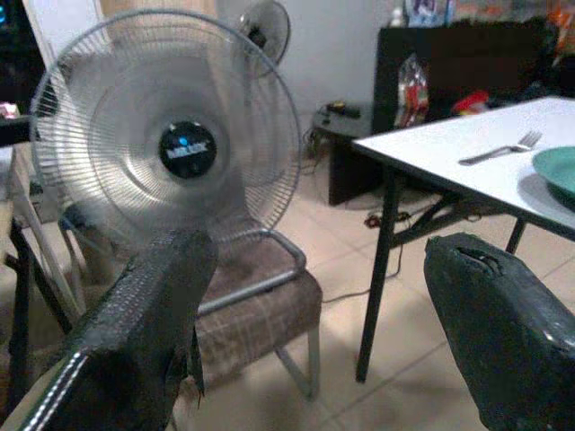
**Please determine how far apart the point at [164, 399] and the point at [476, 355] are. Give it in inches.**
2.5 in

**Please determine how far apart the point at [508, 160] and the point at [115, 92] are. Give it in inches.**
25.2 in

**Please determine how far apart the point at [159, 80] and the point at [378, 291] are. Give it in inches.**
25.0 in

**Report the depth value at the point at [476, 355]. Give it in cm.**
7.7 cm

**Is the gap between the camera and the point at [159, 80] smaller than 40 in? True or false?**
True

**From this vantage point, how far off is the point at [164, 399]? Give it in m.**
0.069 m

